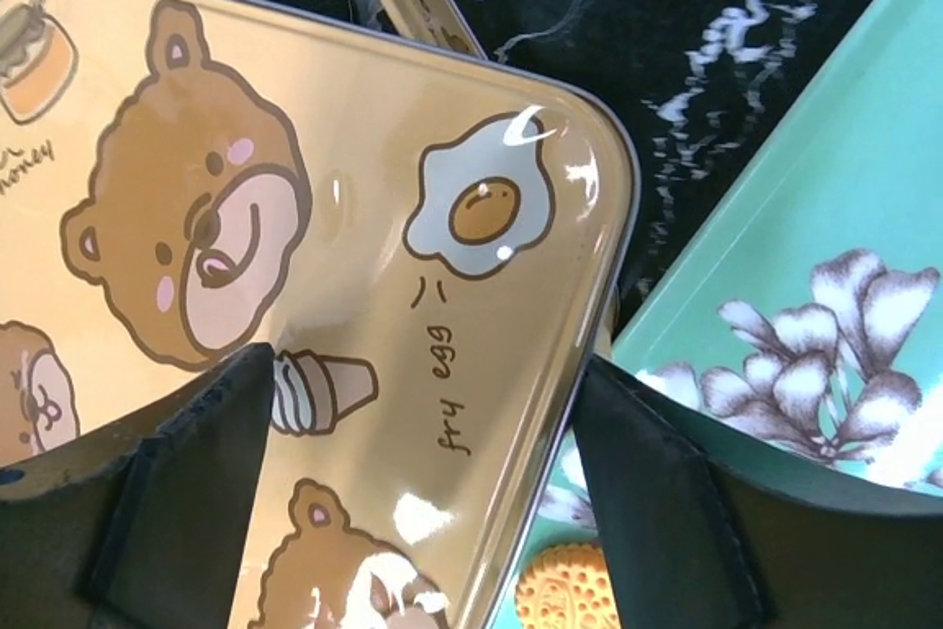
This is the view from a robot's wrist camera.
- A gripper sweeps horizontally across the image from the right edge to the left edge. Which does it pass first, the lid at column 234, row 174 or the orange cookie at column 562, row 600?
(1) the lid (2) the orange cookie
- (2) the orange cookie
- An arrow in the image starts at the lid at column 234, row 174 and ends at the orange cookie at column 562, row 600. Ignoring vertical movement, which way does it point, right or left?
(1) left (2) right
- (2) right
